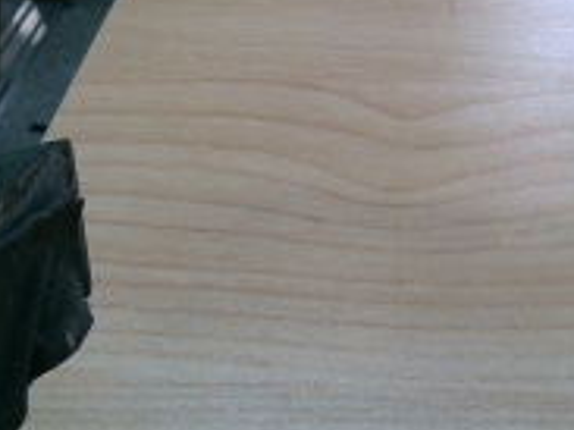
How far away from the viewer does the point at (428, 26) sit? 202 millimeters.
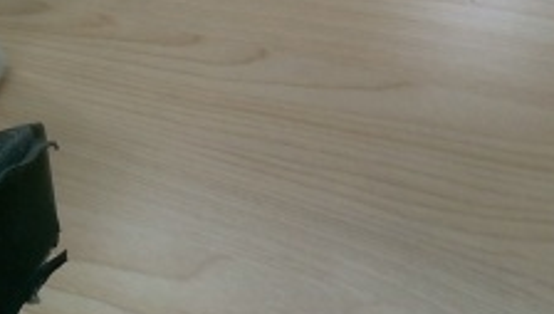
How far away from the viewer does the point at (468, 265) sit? 189 millimeters.
